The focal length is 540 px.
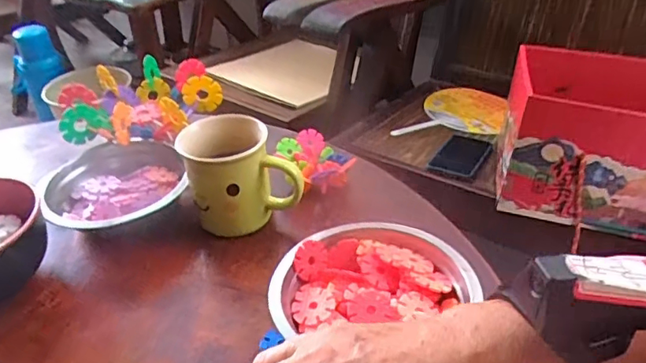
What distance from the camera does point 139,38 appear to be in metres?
1.39

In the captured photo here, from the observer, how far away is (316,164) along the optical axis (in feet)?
1.78

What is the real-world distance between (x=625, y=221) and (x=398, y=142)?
1.309ft

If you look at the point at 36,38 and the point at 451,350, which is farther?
the point at 36,38

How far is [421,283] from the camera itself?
0.40m

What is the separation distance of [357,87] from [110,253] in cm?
77.0

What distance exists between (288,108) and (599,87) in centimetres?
57.3

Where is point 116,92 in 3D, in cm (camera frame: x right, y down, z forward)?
(-23.7, -10.2, 62.3)

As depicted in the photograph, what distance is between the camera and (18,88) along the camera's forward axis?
5.009ft

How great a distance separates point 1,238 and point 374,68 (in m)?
0.83

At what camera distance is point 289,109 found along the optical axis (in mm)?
1131

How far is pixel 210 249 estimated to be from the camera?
49.1 cm

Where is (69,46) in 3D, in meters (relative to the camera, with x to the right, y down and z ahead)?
(-0.988, -0.526, 2.118)

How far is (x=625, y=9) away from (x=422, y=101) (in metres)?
0.50

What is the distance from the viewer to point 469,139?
1005 mm

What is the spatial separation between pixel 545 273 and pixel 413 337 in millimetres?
74

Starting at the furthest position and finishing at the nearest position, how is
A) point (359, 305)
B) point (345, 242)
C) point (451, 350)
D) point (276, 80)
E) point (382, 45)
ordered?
point (276, 80), point (382, 45), point (345, 242), point (359, 305), point (451, 350)

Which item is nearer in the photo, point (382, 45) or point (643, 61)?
point (643, 61)

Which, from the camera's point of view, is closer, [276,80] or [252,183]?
[252,183]

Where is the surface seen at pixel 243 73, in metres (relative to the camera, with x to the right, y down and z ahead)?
(-0.181, -0.247, 1.247)

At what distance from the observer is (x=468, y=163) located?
96.8 centimetres

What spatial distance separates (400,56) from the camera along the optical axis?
114.4cm

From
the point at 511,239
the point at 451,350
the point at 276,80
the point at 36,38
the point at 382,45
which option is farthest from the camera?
the point at 36,38
